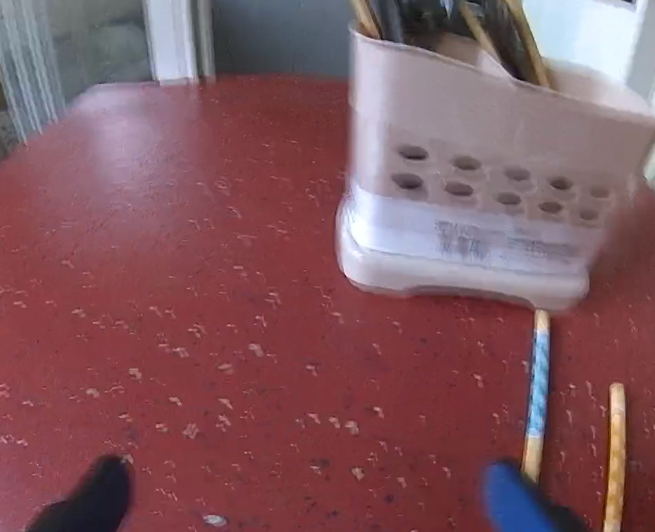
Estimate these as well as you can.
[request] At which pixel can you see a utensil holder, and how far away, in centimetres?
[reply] <491, 169>, 18 cm
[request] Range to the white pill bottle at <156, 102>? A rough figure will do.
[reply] not found
